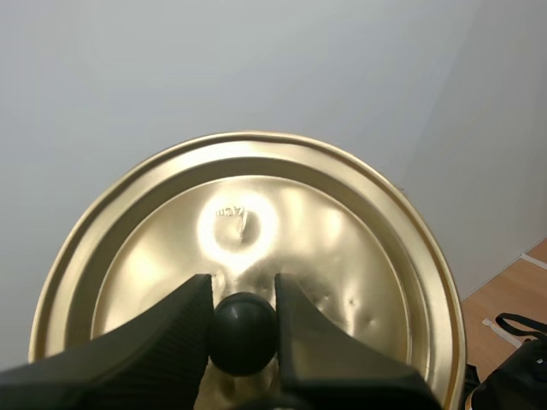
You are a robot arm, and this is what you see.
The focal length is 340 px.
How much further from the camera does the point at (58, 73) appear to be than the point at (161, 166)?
My estimate is 0.19 m.
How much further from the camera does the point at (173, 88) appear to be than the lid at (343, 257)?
My estimate is 0.23 m.
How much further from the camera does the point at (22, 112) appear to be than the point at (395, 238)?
My estimate is 0.20 m.
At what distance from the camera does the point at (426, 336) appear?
That's 0.13 m.
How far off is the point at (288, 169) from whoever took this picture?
Approximately 0.15 m.
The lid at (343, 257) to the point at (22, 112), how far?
It comes to 0.37 m.
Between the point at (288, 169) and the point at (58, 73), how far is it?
0.32 m
